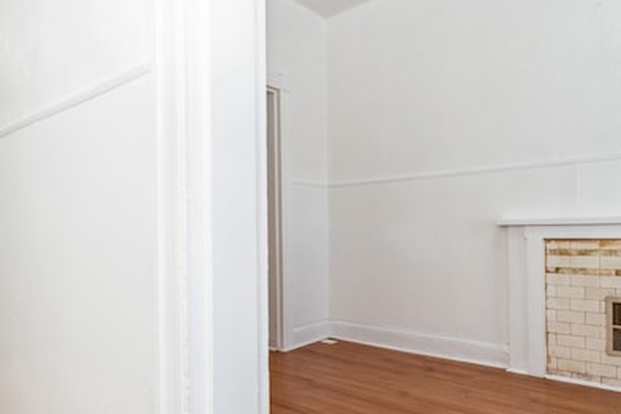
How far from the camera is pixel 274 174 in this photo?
356 cm

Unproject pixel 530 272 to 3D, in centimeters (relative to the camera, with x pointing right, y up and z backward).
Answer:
(135, -42, -290)

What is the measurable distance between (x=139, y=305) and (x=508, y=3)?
314 cm

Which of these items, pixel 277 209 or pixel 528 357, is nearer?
pixel 528 357

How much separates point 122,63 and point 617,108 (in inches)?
110

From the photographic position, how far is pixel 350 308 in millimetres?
3732

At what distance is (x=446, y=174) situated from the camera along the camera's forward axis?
131 inches

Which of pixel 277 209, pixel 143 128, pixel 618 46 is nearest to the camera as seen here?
pixel 143 128

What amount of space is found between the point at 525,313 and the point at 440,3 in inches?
87.5

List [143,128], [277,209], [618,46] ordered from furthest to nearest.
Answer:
[277,209] > [618,46] > [143,128]

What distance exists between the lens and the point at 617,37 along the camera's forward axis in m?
2.78

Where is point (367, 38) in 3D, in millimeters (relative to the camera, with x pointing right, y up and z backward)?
(437, 1336, -3774)

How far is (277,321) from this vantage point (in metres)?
3.41

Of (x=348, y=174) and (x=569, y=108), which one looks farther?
(x=348, y=174)

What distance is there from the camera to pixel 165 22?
0.93 meters

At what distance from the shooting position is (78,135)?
1201mm

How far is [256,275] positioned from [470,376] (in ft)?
7.63

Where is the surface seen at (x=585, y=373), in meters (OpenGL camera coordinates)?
(1.58, -0.98, -2.70)

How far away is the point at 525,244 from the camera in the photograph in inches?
116

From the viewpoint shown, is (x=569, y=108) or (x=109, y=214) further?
(x=569, y=108)

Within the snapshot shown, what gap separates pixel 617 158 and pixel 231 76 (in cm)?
261

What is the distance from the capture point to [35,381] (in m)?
1.37

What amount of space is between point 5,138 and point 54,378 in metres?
0.86
